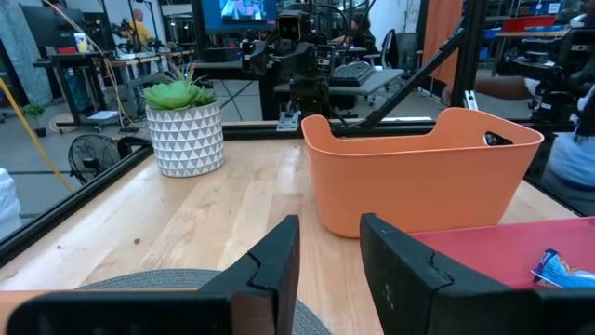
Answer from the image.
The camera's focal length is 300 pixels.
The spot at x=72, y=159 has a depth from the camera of 1.799 meters.
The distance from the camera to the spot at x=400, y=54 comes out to 4.323 meters.
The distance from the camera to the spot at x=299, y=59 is 0.507 meters.
